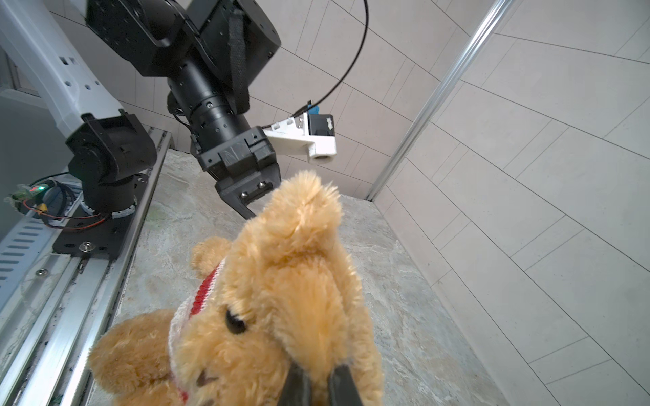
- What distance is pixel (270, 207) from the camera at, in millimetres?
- In this image, the depth of pixel (270, 207) is roughly 93 millimetres.
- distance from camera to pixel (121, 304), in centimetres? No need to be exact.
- Looking through the camera, pixel (121, 304) is about 30 centimetres away.
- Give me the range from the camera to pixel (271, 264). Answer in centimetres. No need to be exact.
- The estimated depth of pixel (271, 264) from the camera is 9 centimetres.
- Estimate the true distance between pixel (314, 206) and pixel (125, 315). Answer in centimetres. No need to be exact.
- Straight-line distance, pixel (314, 206) to pixel (125, 315): 34 centimetres.
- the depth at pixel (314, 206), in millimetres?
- The distance from the camera to pixel (314, 206) is 90 millimetres.
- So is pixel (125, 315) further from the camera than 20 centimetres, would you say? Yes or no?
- yes
